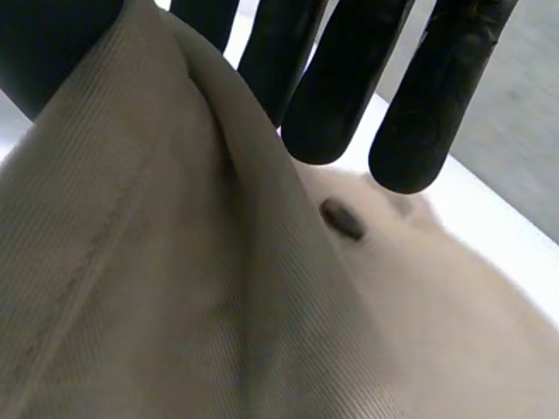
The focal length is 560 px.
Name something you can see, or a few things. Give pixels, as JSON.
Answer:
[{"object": "shorts", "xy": [211, 378]}, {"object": "small dark button", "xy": [340, 216]}]

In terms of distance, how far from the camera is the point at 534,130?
2.128 feet

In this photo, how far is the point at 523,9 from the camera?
65.2cm

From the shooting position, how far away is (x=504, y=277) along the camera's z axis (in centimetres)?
48.3

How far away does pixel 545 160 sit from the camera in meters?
0.64
